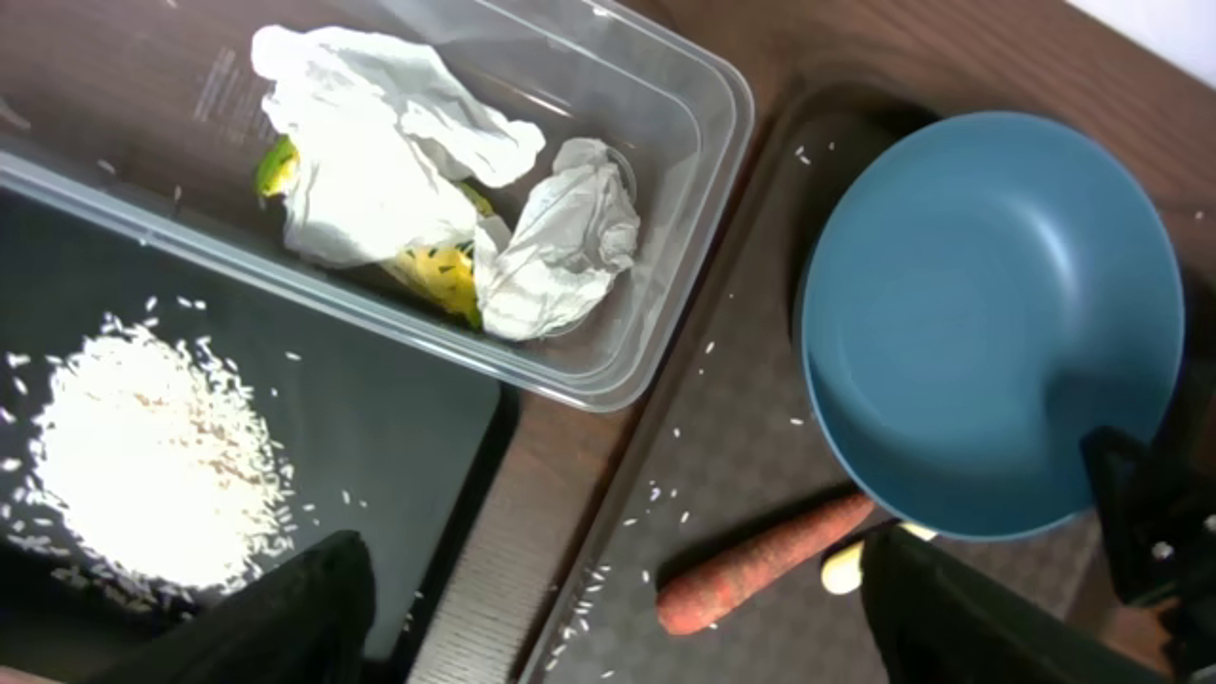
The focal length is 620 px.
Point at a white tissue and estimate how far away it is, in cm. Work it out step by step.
Position in the image: (546, 272)
Opposite edges: (482, 319), (620, 185)
Size in the image = √((620 - 482)² + (319 - 185)²) = 192 px
Real size ≈ 8.7 cm
Depth = focal length · real size / size in the image = 620 · 8.7 / 192 = 28.1 cm
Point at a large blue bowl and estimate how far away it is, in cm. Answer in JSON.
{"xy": [990, 325], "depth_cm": 33.9}
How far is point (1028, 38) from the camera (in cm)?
33.8
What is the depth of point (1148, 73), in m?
0.351
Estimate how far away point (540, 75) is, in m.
0.294
